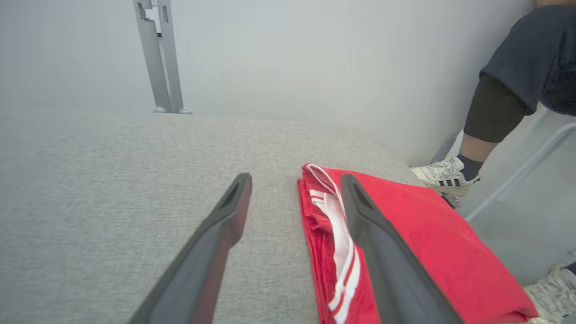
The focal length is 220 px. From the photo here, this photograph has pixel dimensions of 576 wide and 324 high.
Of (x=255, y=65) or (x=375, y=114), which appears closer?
(x=255, y=65)

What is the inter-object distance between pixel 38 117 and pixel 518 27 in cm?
101.3

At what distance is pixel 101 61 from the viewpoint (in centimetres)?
57.1

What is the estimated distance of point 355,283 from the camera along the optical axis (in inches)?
6.28

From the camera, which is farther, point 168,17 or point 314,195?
point 168,17

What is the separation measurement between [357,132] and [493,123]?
480 mm

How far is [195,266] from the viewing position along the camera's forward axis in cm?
6.2

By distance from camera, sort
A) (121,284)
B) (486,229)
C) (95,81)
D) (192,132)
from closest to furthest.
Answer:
(121,284)
(192,132)
(95,81)
(486,229)

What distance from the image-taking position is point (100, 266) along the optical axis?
16.8 centimetres

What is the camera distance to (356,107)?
0.73 m

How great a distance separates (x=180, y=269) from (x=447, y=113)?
37.38 inches

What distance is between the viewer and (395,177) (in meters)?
0.34

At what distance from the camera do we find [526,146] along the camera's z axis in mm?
680

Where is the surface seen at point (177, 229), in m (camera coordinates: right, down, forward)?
(-0.100, 0.062, 0.203)

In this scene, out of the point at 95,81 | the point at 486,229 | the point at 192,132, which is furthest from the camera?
the point at 486,229

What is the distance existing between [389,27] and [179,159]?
629 millimetres

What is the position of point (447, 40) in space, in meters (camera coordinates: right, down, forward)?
(0.463, -0.352, 0.621)

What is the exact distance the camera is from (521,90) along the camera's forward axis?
21.06 inches

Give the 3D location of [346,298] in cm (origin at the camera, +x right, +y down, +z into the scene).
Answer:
(4.1, 9.4, 15.1)

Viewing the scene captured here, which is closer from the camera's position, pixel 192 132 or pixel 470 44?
pixel 192 132

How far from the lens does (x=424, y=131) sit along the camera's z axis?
0.81 m

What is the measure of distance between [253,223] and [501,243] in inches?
38.55

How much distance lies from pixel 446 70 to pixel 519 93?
203mm
